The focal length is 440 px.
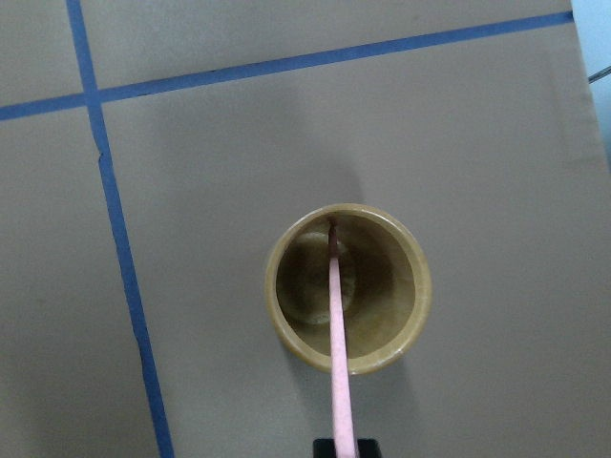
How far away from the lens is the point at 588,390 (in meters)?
0.362

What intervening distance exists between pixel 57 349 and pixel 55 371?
0.016 metres

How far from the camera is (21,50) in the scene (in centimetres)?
32.1

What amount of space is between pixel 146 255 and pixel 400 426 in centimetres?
23.4

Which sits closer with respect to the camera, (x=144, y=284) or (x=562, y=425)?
(x=144, y=284)

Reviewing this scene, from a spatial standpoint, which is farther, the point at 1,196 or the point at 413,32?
the point at 413,32

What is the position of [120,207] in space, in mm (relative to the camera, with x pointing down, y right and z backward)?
(-15, -137, -325)

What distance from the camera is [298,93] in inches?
13.56

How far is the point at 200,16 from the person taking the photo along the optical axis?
338 millimetres

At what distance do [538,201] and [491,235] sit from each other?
0.166 ft

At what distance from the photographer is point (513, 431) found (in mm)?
352

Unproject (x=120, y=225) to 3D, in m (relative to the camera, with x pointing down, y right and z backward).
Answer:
(-0.001, -0.137, -0.324)

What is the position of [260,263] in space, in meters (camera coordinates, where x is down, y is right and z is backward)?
(0.028, -0.035, -0.335)

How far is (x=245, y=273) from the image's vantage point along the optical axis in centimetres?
33.3

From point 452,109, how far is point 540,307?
0.581 feet

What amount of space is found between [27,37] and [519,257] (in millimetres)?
414

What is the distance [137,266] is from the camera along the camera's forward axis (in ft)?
1.064

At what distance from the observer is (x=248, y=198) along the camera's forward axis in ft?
1.103

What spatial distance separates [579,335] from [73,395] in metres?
0.396

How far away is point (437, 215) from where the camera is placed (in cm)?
35.3

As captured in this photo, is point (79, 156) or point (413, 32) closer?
point (79, 156)
